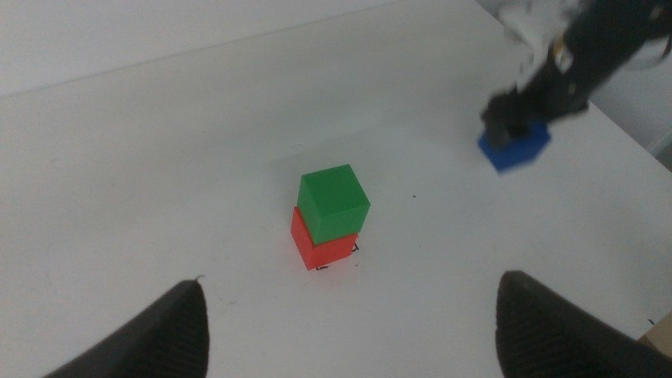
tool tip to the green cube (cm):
29.7
